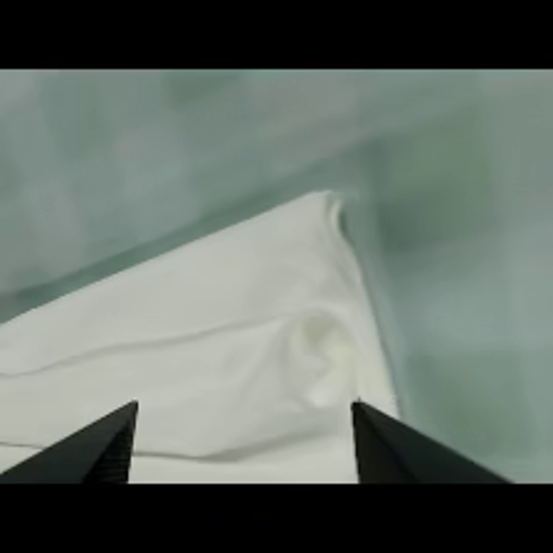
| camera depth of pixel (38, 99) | 11.8 in |
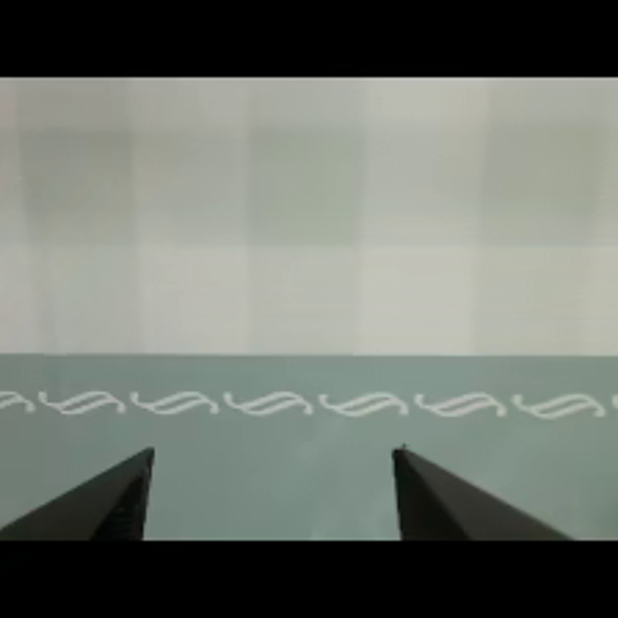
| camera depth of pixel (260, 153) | 9.6 in |
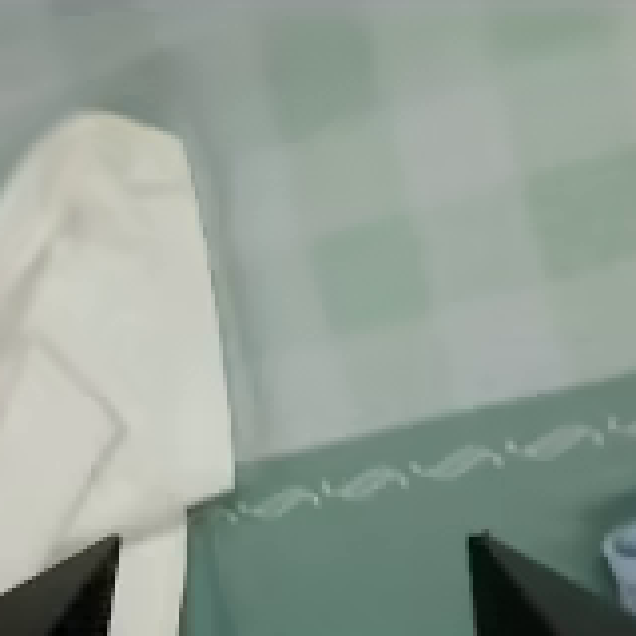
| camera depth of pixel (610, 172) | 13.5 in |
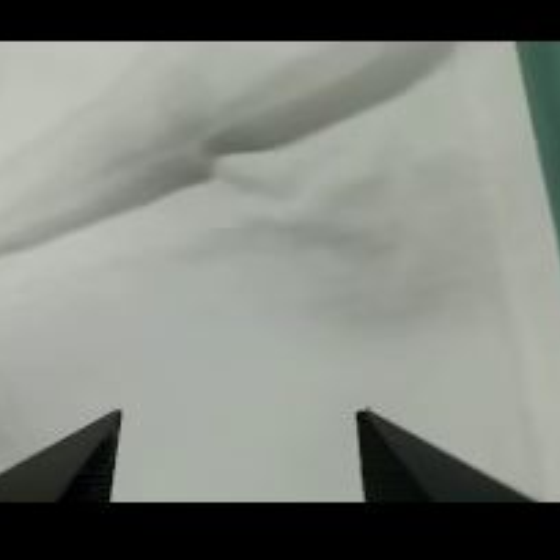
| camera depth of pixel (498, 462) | 9.1 in |
